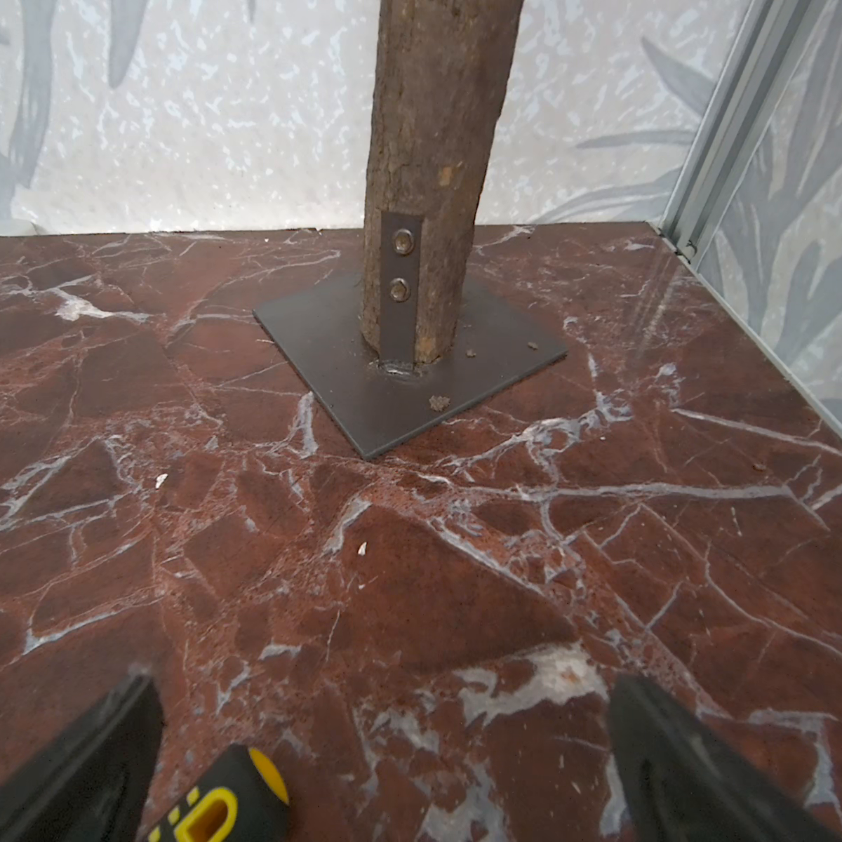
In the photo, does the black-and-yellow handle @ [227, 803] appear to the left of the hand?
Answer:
Yes.
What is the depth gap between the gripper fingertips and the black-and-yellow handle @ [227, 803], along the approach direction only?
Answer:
Roughly 0.7 cm.
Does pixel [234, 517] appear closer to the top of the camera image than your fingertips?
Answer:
Yes.
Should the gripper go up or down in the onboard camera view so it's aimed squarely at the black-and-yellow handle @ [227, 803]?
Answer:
Down.
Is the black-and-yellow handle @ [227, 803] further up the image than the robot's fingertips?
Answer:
No.
